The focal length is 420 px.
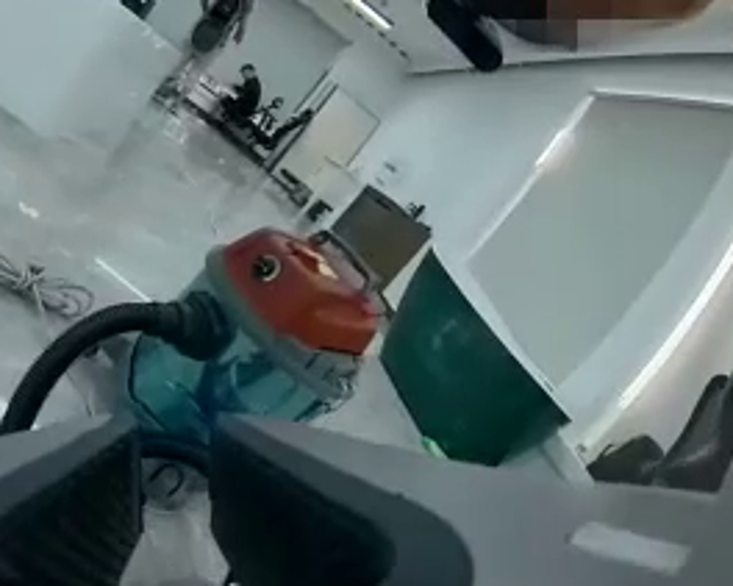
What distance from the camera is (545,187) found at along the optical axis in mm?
3412

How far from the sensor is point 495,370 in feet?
6.147

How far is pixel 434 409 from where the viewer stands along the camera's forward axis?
2.018 meters

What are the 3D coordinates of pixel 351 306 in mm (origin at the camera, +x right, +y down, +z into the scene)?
(-21, 20, 636)

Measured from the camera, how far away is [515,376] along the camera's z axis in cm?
182.8

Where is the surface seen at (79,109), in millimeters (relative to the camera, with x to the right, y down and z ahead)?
(-1062, -712, 1246)

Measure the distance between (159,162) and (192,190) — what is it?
10.19 inches

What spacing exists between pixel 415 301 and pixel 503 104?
294.6 centimetres

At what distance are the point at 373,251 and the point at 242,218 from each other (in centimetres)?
147.8

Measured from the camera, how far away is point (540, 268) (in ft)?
10.154

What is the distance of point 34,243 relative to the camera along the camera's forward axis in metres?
0.734

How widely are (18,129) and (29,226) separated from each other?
0.600 m

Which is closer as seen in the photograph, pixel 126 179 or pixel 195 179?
pixel 126 179

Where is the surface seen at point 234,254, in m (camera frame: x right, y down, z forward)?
(-0.185, -0.054, 0.588)

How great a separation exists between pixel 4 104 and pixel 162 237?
79.5 cm

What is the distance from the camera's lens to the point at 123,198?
51.70 inches

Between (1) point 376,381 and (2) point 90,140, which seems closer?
(2) point 90,140

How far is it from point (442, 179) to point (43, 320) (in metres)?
4.196

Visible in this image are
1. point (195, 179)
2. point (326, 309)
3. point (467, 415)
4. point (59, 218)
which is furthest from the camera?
point (195, 179)

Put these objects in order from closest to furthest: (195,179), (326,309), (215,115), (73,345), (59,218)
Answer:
(73,345) < (326,309) < (59,218) < (195,179) < (215,115)

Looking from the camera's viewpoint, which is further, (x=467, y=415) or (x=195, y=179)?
(x=195, y=179)

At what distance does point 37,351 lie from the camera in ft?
1.841

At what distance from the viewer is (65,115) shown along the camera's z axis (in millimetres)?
1159
